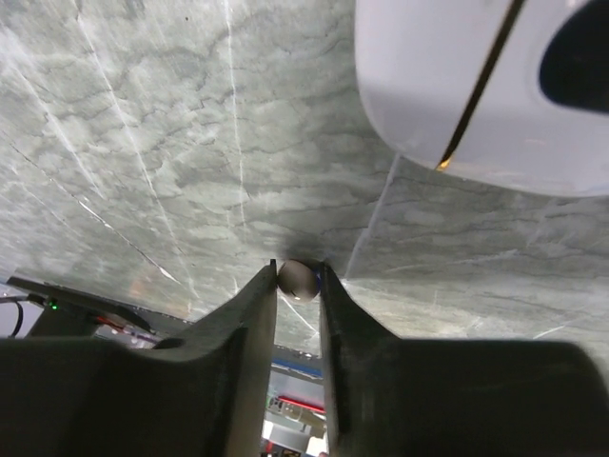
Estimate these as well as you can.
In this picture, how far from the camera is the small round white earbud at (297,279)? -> Approximately 14.3 cm
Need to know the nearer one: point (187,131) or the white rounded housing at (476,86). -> The white rounded housing at (476,86)
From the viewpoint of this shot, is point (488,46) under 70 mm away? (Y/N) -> Y
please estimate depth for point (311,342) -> Approximately 26.0 cm
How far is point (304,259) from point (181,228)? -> Approximately 5.5 cm
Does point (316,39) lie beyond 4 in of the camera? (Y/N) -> N
